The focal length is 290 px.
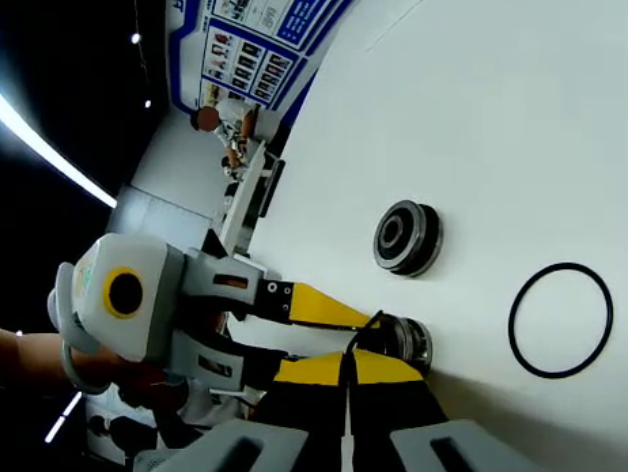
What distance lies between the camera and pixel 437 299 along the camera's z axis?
0.441 feet

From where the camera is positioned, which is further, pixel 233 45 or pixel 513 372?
pixel 233 45

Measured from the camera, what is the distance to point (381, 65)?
1.095ft

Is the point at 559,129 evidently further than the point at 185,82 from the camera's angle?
No

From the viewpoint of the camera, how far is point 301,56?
8.162 ft

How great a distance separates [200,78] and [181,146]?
4.396 ft

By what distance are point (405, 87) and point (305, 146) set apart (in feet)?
1.122

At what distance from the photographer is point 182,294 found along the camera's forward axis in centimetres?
17.1

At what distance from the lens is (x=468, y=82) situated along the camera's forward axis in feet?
0.524

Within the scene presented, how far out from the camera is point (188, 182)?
4.201 m

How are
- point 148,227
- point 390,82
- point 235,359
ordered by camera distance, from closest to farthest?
point 235,359 < point 390,82 < point 148,227

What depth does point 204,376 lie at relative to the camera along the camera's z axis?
0.484ft

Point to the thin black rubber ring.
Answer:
(352, 340)

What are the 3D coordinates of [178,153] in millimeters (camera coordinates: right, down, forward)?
(-2219, -1286, 4162)

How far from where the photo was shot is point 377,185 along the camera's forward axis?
236 millimetres

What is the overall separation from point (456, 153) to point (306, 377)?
148mm

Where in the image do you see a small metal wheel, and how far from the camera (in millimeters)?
[409, 344], 120 millimeters

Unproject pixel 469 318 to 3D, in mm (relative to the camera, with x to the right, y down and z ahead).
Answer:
(68, 38, 111)

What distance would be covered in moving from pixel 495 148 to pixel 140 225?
4732 mm
